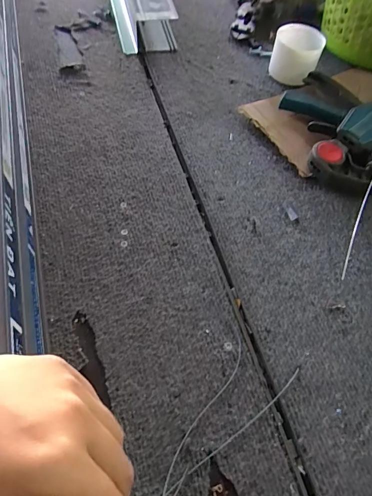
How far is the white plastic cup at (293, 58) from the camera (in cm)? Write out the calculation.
Opposite edges: (303, 23), (289, 86)
Real size ≈ 9.1 cm
Size in the image = √((303 − 289)² + (86 − 23)²) = 65 px
Focal length ≈ 370 px
Distance from the camera = focal length × real size ÷ size in the image = 370 × 9.1 ÷ 65 = 51.8 cm
